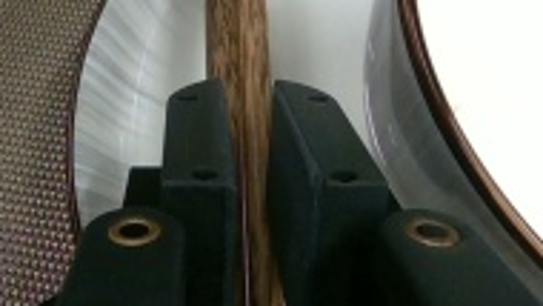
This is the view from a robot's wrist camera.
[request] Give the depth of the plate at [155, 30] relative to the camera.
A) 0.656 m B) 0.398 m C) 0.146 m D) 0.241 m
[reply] C
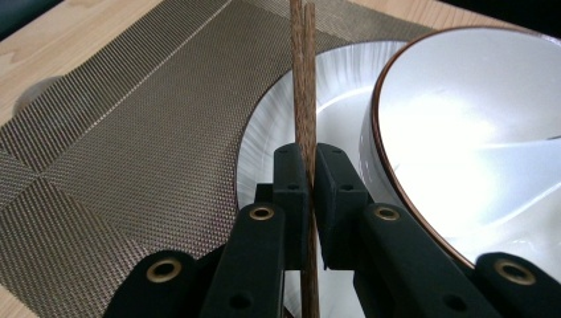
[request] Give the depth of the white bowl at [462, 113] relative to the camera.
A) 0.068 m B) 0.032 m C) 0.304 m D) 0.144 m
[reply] D
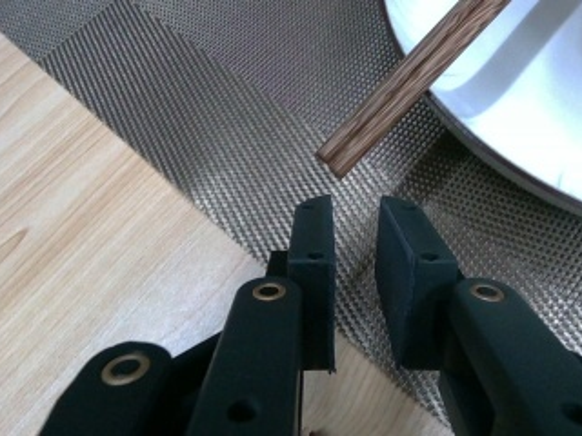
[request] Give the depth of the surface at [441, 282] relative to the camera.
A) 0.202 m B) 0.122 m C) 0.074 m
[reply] C
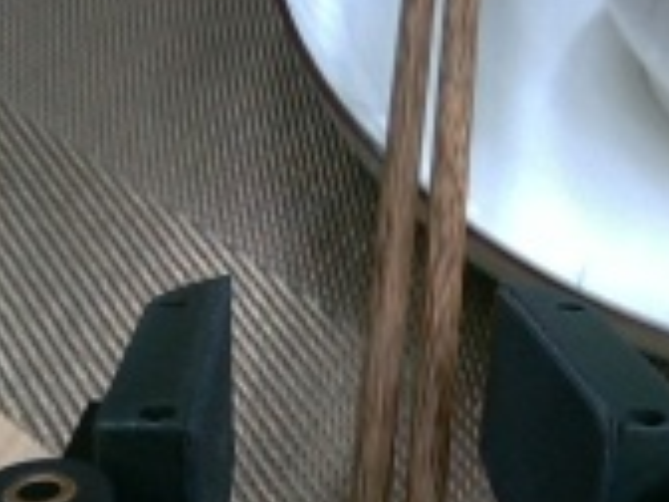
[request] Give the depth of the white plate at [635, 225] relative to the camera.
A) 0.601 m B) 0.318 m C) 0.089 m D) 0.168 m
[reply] D
